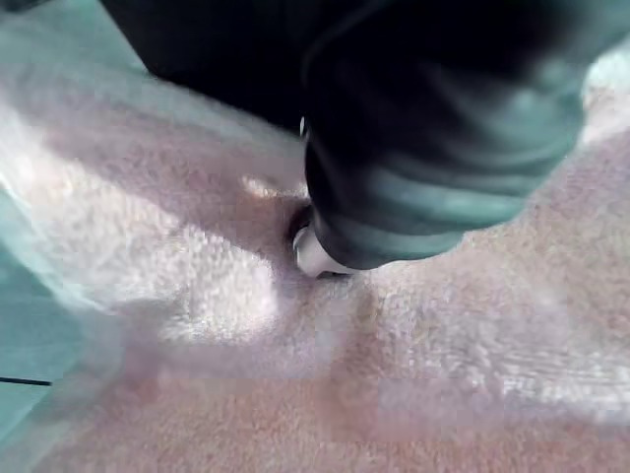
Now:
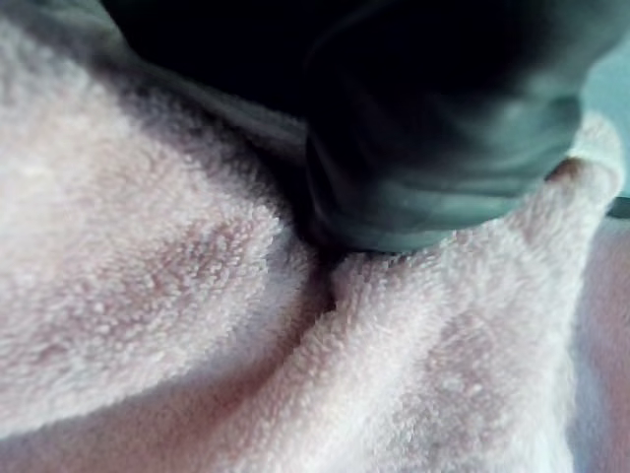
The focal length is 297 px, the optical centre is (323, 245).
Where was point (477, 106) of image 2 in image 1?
on the gripper
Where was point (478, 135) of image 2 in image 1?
on the gripper
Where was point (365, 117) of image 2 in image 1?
on the gripper
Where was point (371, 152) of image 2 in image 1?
on the gripper
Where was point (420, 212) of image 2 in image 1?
moved
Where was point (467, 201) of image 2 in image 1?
moved
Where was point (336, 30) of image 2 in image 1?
on the gripper
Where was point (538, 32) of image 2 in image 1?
on the gripper
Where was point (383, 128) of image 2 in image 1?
on the gripper
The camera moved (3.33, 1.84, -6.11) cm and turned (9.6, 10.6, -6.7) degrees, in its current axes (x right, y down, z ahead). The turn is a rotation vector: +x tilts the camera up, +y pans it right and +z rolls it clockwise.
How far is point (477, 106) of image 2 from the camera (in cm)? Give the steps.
In image 1: it moves with the camera, so can't triangulate
Depth ≈ 5.3 cm
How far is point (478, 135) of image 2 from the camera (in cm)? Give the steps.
In image 1: it moves with the camera, so can't triangulate
Depth ≈ 5.4 cm
